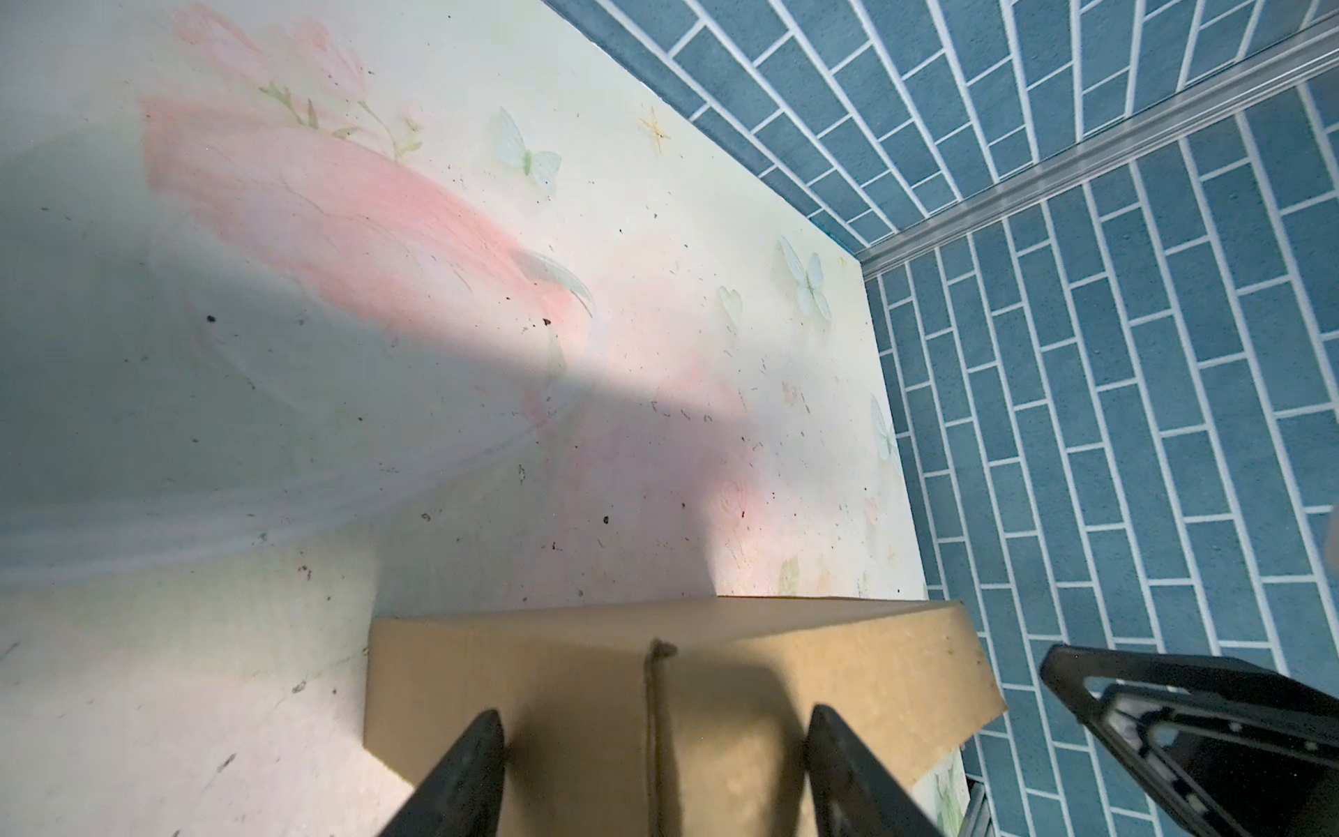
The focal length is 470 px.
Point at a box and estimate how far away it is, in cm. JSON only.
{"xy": [657, 702], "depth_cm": 7.2}
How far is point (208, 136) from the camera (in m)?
0.16
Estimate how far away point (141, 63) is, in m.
0.16
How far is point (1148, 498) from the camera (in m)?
0.55
